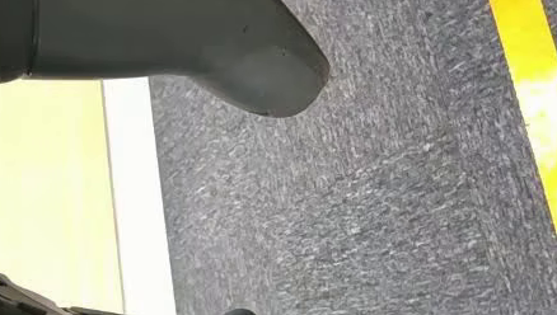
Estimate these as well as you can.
> I need to know if the spot at column 393, row 205 is closer than 2 m to the camera. (yes/no)
Yes.
> Where in the image can you see the carpet? If something is missing from the image, reply skip.
column 389, row 212
> Calculate the distance from the spot at column 159, row 120 to the spot at column 82, row 93. Give it in meters.
0.184 m.
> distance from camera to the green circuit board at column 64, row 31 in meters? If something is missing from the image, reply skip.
skip
